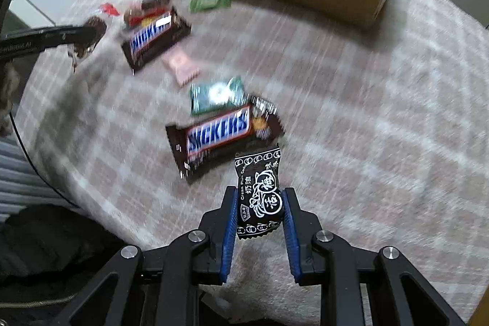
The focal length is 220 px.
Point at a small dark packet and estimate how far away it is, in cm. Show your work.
Position in the image: (260, 208)
Opposite edges: (238, 192), (279, 190)
Size in pixels = √((279 - 238)² + (192 - 190)²) = 41 px
Physical size ≈ 2.2 cm
Depth = focal length × physical size / size in pixels = 220 × 2.2 / 41 = 11.8 cm
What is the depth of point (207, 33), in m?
0.203
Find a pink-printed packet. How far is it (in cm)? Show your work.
Position in the image: (184, 69)
Opposite edges: (171, 71), (190, 57)
Size in pixels = √((190 - 171)² + (71 - 57)²) = 24 px
Physical size ≈ 2.2 cm
Depth = focal length × physical size / size in pixels = 220 × 2.2 / 24 = 20.2 cm
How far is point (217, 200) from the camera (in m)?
0.161
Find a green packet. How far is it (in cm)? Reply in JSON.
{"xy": [220, 95], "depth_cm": 17.8}
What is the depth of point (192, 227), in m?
0.158
